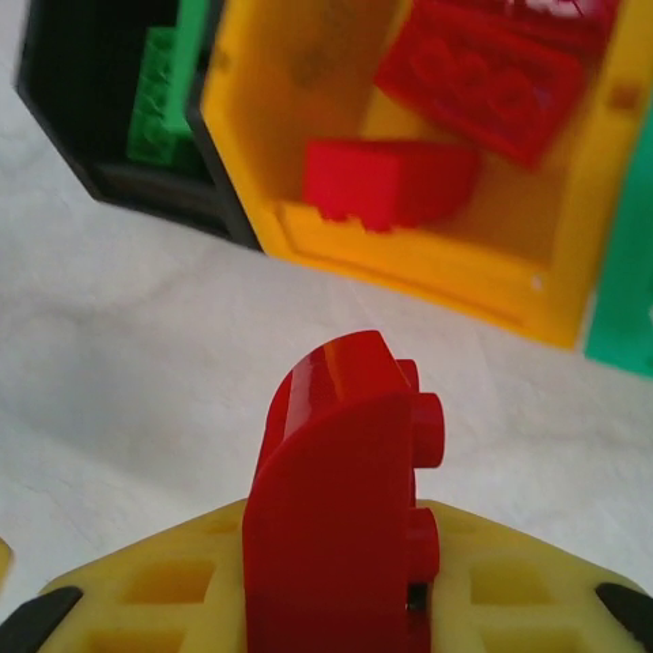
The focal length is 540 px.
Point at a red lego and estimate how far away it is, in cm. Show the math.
Pixel: (339, 538)
Opposite edges: (252, 489), (414, 496)
Size in the image = √((414 - 252)² + (496 - 489)²) = 162 px
Real size ≈ 1.9 cm
Depth = focal length · real size / size in the image = 540 · 1.9 / 162 = 6.3 cm
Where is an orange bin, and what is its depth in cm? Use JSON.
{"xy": [514, 261], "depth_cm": 15.2}
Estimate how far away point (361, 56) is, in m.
0.207
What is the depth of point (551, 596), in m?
0.063
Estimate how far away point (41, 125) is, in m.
0.242
